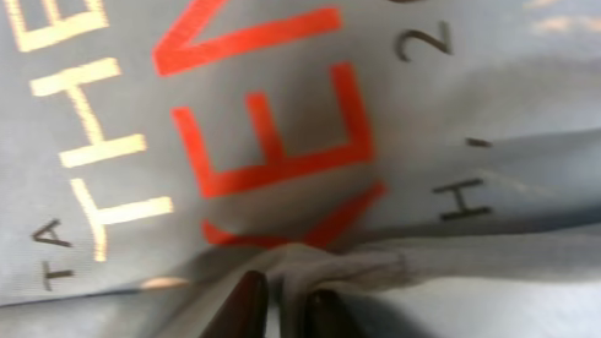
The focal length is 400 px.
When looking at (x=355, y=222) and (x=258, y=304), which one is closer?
(x=258, y=304)

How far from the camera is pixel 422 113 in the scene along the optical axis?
0.103 m

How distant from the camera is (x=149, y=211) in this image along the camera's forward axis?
0.389 ft

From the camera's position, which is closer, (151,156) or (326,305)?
(326,305)

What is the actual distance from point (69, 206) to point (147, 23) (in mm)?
61

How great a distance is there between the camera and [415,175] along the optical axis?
0.108m

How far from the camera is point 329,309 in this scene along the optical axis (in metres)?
0.075

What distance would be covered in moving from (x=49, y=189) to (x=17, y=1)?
5.6cm

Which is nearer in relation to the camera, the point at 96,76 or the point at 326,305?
the point at 326,305

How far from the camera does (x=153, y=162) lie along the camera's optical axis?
116mm

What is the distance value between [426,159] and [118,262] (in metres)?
0.096

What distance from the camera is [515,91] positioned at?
0.322ft

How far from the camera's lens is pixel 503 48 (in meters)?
0.097

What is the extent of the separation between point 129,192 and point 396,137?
3.13 inches

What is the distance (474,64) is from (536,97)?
0.056 feet

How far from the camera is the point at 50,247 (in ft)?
0.402

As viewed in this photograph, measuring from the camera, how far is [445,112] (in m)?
0.102

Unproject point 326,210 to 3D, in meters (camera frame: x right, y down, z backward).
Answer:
(0.007, 0.011, -0.113)

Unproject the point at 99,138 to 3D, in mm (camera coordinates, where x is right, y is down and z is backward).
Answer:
(-60, -9, -117)

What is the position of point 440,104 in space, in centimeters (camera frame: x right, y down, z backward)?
(3.6, -1.6, -10.2)
